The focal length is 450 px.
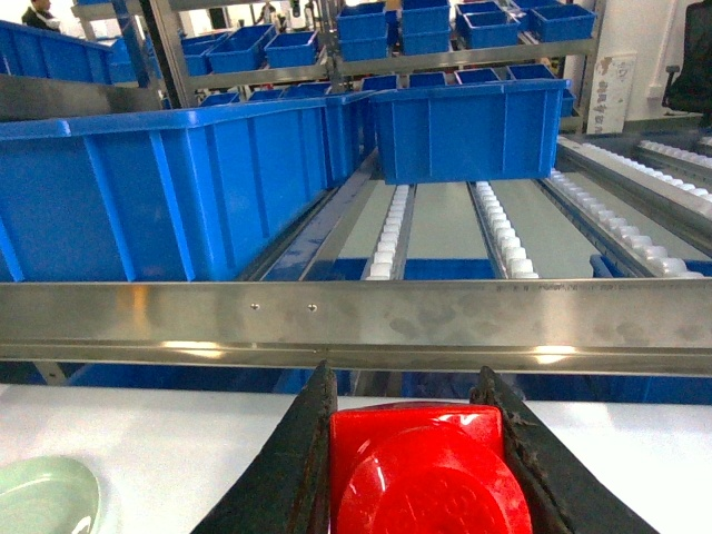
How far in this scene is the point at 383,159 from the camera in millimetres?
839

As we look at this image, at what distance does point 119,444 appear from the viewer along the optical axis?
0.496 meters

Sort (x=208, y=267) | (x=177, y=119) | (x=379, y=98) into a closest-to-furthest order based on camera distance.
(x=177, y=119)
(x=208, y=267)
(x=379, y=98)

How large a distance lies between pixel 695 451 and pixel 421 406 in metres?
0.489

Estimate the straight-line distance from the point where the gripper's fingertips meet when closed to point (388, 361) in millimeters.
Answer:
332

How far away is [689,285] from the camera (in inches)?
14.21

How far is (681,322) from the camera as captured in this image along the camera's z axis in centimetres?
37.4

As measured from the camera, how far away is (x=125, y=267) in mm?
425

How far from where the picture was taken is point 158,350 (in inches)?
18.43

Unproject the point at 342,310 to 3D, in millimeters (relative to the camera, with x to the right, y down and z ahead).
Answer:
(-21, 32, 413)

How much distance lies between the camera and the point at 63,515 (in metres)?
0.426

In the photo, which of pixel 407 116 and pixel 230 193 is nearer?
pixel 230 193

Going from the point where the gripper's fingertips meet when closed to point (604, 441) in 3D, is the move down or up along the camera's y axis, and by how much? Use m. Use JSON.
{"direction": "down", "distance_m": 0.143}

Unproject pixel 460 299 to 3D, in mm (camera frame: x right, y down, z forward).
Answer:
(83, 20, 389)

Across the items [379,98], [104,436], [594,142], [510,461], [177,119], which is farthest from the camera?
[594,142]

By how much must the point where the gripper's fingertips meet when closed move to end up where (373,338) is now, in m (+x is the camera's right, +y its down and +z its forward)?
(-0.002, 0.036, 0.319)

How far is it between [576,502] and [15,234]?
53.9 cm

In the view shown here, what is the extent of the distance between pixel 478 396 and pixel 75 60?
1.193 meters

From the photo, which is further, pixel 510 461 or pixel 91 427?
pixel 91 427

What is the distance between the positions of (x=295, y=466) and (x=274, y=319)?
0.372m

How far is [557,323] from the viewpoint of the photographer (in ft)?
1.272

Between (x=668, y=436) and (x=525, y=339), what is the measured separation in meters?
0.197

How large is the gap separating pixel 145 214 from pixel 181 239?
4.0 cm

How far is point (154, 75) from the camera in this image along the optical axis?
3.367ft

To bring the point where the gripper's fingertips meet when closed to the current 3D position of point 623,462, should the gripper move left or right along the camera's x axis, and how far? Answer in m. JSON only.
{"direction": "right", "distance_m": 0.239}

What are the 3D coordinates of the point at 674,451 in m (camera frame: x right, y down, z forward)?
(0.301, 0.170, 0.430)
